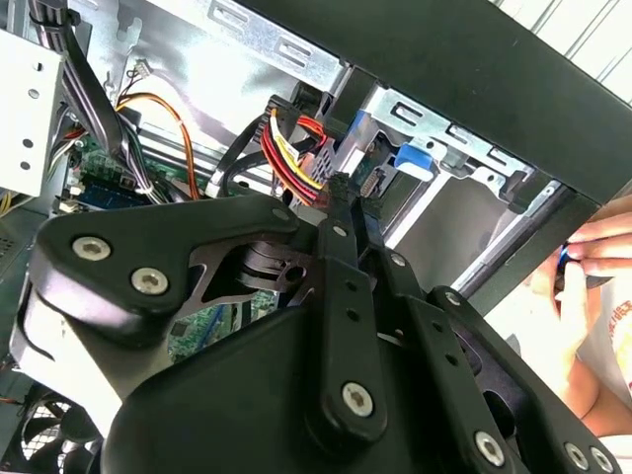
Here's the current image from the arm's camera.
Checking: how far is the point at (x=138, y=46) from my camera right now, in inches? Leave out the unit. 10.7
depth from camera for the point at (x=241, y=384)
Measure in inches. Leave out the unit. 2.6
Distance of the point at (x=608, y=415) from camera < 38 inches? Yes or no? yes
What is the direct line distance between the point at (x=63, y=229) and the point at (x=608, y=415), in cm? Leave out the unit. 74.5
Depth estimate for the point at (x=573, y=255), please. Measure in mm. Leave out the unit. 380
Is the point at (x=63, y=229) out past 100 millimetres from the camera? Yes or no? no
